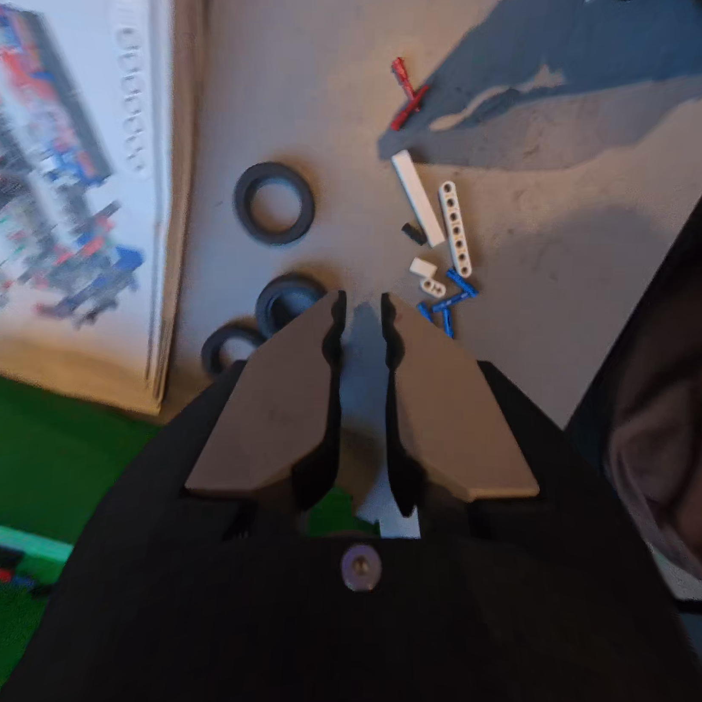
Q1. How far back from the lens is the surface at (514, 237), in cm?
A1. approximately 20.1 centimeters

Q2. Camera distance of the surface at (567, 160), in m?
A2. approximately 0.185 meters

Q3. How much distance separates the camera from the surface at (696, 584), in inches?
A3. approximately 14.9 inches

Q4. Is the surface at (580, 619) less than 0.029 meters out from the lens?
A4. no

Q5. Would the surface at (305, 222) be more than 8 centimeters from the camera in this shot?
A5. yes

